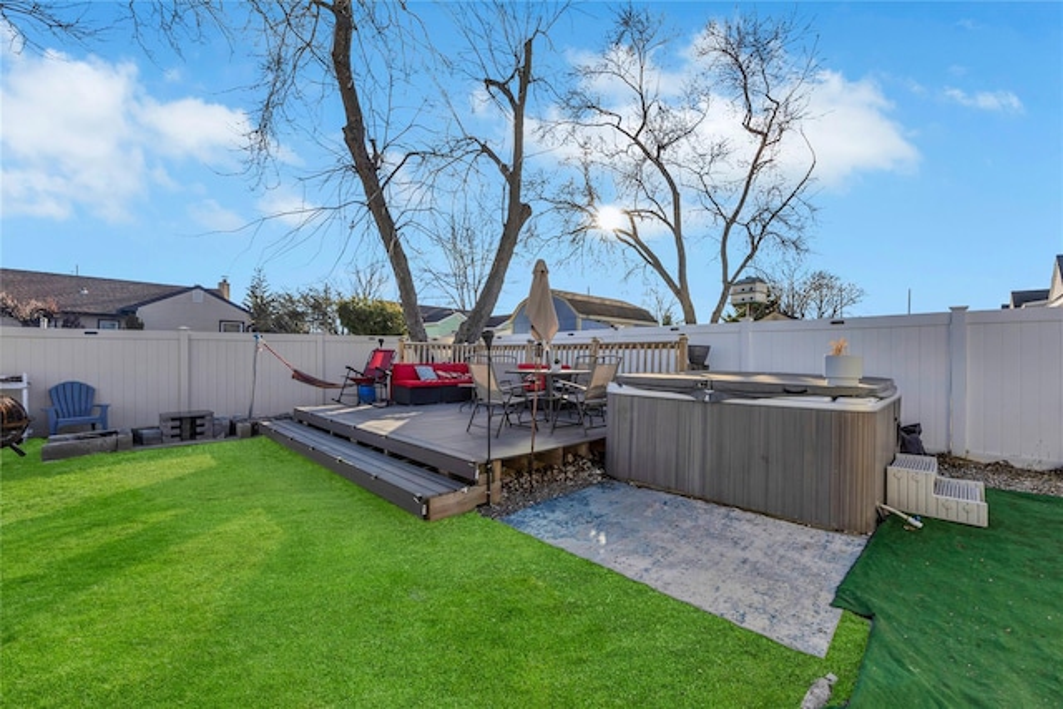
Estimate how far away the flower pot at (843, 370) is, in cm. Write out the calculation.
Endpoints: (824, 370), (862, 370)
Physical size ≈ 29.4 cm
Size in the image = 862 − 824 = 38 px
Focal length ≈ 460 px
Distance from the camera = focal length × physical size ÷ size in the image = 460 × 29.4 ÷ 38 = 355.9 cm
